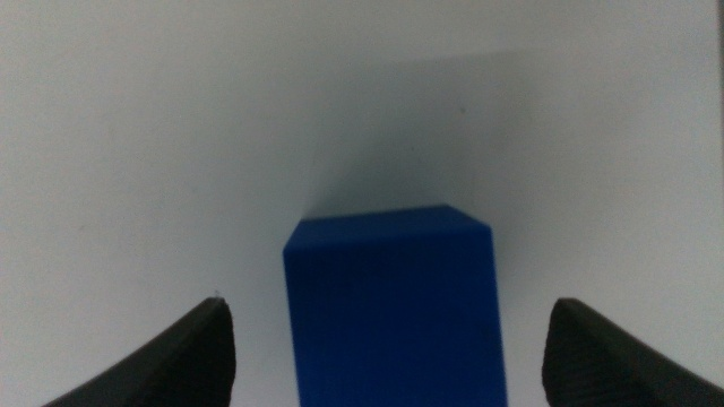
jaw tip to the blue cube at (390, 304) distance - 0.013 meters
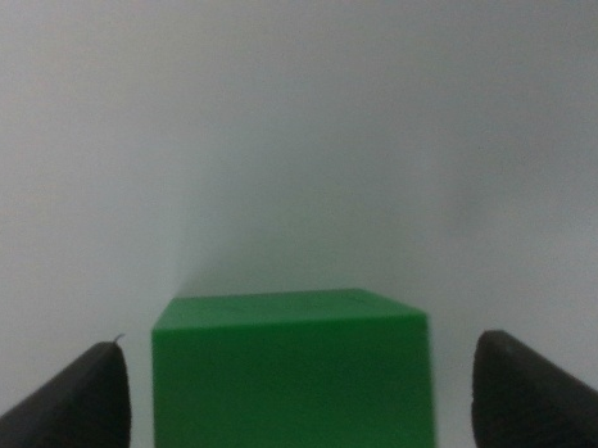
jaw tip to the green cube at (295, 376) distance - 0.008 meters
